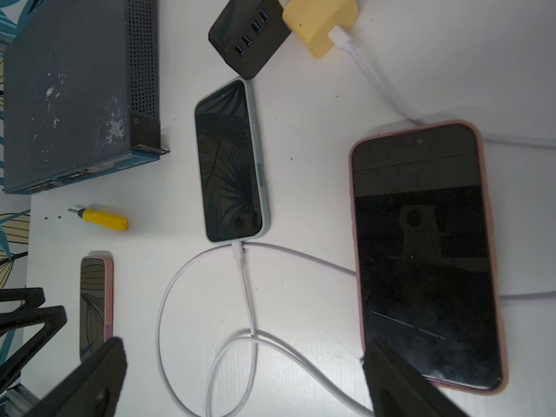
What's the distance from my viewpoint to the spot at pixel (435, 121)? Approximately 19.1 cm.
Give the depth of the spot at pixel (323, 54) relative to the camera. It's roughly 22.3 cm from the lens.
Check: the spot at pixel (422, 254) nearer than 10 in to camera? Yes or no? Yes
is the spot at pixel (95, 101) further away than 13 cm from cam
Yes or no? Yes
